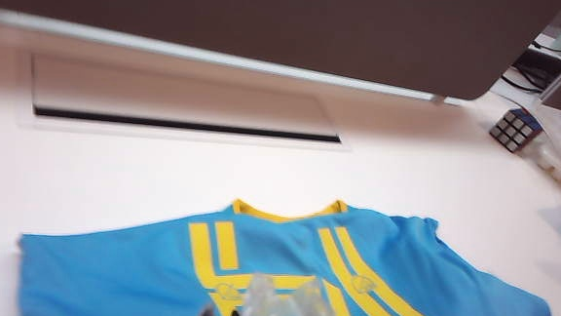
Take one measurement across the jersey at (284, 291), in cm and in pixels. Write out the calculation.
Physical span ≈ 41.4 cm
Edge pixels: (19, 291), (524, 291)
Apparent span = 524 - 19 = 505 px
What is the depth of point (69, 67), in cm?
48.2
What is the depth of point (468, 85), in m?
0.83
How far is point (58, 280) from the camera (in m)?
0.30
